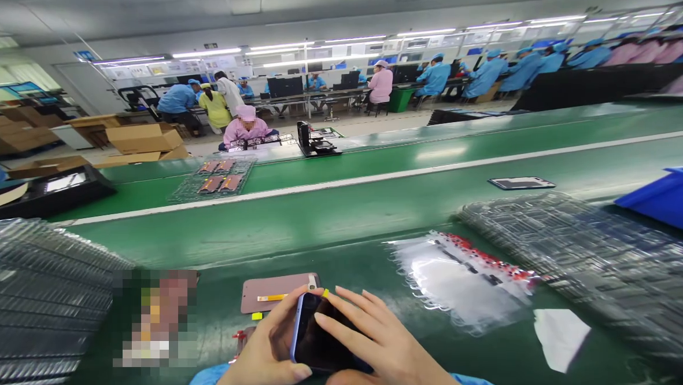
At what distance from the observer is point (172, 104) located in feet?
8.35

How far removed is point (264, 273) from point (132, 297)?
0.847 ft

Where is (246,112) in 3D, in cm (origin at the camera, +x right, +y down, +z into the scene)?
(-81.7, -92.7, 140.8)

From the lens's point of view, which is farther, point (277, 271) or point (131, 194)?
point (131, 194)

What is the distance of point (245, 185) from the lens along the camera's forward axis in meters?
0.70

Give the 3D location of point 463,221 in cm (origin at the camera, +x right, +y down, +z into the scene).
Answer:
(31.5, 10.3, 60.2)

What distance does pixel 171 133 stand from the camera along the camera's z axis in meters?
1.50

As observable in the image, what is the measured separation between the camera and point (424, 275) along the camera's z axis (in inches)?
17.43

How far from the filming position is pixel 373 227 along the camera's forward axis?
1.805 ft

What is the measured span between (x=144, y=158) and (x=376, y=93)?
4109mm

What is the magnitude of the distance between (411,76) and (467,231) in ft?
16.25

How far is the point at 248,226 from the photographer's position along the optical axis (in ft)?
1.69

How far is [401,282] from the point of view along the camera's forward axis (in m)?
0.43

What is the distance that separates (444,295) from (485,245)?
229 millimetres

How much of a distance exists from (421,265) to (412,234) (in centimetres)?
10.4

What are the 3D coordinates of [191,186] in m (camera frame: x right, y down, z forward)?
(-0.660, -0.037, 0.665)

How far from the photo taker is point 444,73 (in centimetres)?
394.7

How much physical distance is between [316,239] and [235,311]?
26.3 cm

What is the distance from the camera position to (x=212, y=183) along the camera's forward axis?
683mm
